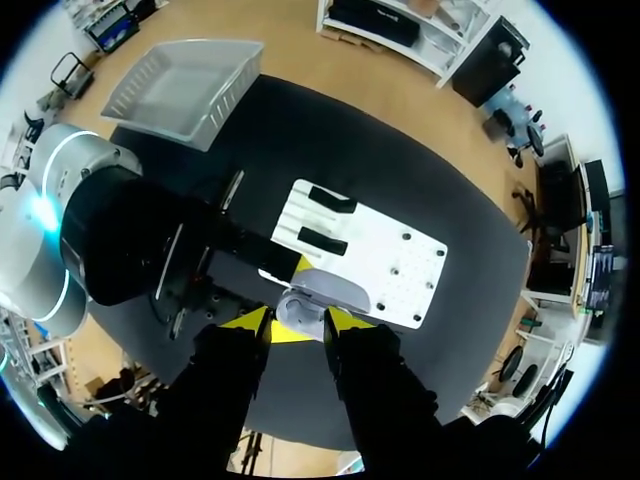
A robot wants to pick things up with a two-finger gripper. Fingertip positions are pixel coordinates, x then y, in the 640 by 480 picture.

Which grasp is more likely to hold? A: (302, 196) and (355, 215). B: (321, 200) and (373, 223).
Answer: A

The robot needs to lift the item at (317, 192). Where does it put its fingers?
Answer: [[325, 215], [334, 190]]

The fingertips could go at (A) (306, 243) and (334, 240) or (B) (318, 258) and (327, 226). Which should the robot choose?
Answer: B

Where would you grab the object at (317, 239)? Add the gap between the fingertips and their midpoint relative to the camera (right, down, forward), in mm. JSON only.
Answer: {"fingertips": [[315, 255], [325, 228]], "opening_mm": 41, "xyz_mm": [21, 12, 308]}

